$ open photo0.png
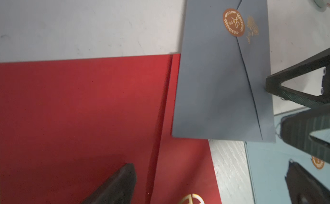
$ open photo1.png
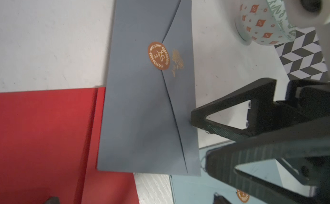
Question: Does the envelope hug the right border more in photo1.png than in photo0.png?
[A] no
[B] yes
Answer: [A]

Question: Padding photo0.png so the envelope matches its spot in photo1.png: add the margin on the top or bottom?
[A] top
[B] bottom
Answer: [A]

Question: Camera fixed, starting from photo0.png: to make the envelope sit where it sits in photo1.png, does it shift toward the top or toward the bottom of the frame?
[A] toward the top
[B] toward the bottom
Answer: [B]

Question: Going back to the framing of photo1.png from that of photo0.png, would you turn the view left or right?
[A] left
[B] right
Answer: [B]

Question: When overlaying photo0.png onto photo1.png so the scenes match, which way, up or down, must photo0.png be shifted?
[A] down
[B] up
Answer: [A]

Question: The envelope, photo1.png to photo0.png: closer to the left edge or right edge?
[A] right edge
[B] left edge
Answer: [A]

